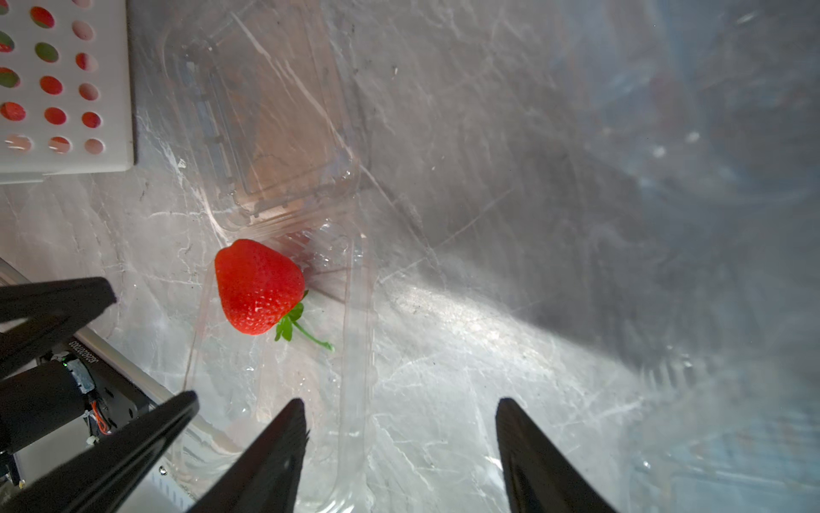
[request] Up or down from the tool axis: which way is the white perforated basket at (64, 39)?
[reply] up
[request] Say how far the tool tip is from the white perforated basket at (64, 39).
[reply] 25.7 centimeters
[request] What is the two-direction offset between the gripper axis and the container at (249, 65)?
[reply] left by 8.1 centimeters / up by 10.2 centimeters
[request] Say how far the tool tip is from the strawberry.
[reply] 8.8 centimeters
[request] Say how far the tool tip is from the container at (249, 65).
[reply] 17.0 centimeters
